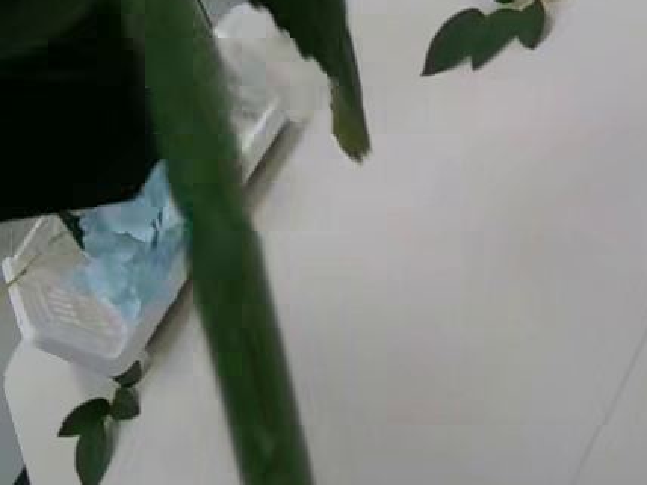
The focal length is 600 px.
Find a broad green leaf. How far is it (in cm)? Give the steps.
Position in the image: (457, 41)
Edge pixels: (439, 71), (471, 8)
Size in pixels = sqrt((471 - 439)^2 + (71 - 8)^2) = 71 px
Actual size: about 5.9 cm
Depth = focal length * actual size / size in pixels = 600 * 5.9 / 71 = 49.9 cm
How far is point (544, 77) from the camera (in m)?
0.435
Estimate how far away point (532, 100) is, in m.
0.433
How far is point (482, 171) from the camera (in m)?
0.434
